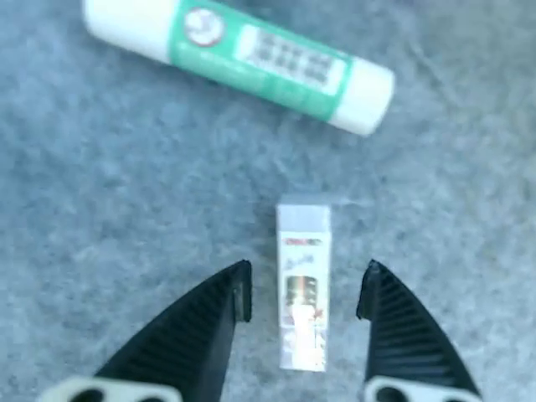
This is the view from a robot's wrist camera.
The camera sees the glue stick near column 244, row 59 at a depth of 10 cm.
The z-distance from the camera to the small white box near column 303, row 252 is 12 cm.
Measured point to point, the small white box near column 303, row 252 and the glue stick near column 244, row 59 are 6 cm apart.
